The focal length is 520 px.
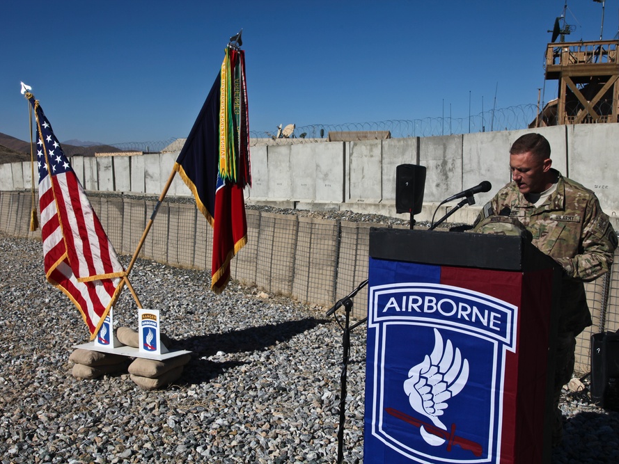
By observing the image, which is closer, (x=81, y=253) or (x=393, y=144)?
(x=81, y=253)

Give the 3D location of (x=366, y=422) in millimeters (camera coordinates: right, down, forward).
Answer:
(268, 896, 2462)

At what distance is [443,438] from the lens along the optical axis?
2.21 meters

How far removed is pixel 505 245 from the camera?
2.04m

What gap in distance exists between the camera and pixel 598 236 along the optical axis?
2930 mm

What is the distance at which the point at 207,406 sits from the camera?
4.63m

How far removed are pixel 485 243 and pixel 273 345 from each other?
4586 mm

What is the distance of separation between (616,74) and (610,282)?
46.2ft

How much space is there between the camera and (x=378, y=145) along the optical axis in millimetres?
12631

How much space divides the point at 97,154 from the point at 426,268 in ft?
115

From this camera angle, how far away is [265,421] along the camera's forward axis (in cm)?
429

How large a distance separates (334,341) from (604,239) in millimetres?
3969

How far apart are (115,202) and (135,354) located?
31.5 feet

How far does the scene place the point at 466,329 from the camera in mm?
2142

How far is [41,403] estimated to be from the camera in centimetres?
478

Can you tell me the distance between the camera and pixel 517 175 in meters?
3.04

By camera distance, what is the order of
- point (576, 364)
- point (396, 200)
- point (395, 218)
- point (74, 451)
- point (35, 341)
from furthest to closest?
point (395, 218) > point (35, 341) > point (576, 364) > point (74, 451) > point (396, 200)

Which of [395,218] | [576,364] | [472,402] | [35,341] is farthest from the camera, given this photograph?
[395,218]

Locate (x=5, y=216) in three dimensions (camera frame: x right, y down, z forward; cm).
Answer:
(-1091, -58, 1862)

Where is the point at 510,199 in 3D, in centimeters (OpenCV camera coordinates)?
(123, -20, 324)

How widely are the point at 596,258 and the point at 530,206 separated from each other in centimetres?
47

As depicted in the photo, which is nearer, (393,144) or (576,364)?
(576,364)

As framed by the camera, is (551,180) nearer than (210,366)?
Yes
